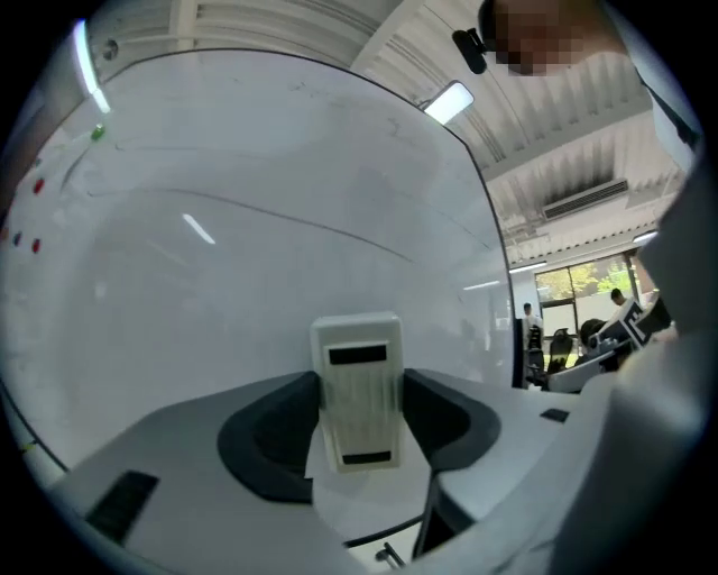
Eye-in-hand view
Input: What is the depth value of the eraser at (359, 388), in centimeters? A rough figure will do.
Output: Approximately 9 centimeters.
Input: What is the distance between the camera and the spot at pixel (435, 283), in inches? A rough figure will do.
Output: Approximately 8 inches.
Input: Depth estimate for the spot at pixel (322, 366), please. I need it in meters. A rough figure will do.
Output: Approximately 0.09 meters.
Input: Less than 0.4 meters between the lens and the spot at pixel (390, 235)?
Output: Yep.
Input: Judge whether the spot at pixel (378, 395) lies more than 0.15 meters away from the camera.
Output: Nope.
